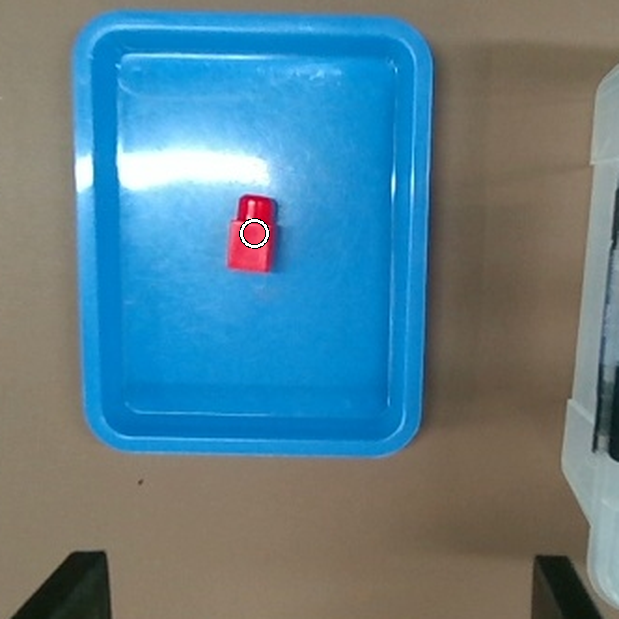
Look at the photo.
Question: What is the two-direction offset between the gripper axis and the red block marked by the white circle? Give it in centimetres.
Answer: left 7.3 centimeters and up 9.7 centimeters

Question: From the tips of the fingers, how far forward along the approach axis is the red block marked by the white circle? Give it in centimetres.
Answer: approx. 38.4 centimeters

